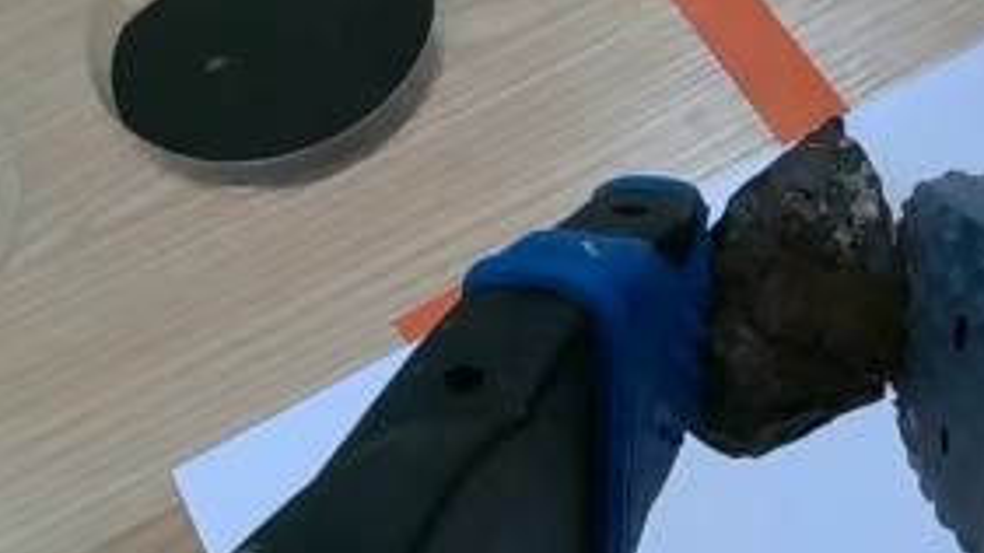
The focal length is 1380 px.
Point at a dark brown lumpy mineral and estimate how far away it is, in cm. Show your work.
Position in the image: (803, 313)
Edges: (712, 281), (901, 295)
Span in pixels = √((901 - 712)² + (295 - 281)²) = 190 px
Physical span ≈ 1.9 cm
Depth = focal length × physical span / span in pixels = 1380 × 1.9 / 190 = 13.8 cm
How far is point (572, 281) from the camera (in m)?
0.11
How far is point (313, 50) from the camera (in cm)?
34.4
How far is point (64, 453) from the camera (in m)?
0.30
